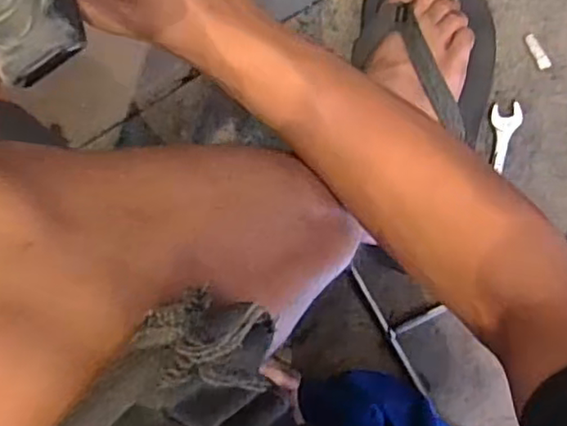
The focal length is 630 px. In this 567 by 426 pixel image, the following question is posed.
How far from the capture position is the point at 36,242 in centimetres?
16.3

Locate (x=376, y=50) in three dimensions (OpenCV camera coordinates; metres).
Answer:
(0.076, -0.132, 0.491)

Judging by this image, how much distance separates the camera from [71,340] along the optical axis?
0.158 meters

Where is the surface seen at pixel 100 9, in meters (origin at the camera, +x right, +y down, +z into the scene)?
(-0.079, -0.090, 0.278)

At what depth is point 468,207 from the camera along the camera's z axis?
0.290m

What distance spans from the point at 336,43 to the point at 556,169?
0.232 m

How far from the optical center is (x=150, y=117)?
588 millimetres

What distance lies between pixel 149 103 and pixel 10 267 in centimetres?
44.9

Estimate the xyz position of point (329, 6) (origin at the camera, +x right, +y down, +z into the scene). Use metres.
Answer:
(0.042, -0.183, 0.541)

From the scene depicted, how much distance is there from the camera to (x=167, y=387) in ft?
0.498

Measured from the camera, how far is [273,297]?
23.0cm

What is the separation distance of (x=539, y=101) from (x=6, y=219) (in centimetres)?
48.9

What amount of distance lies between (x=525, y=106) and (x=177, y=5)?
1.186ft

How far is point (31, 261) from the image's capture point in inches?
6.26

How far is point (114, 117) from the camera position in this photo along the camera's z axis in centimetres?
59.0

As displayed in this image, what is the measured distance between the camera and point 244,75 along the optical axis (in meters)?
0.298
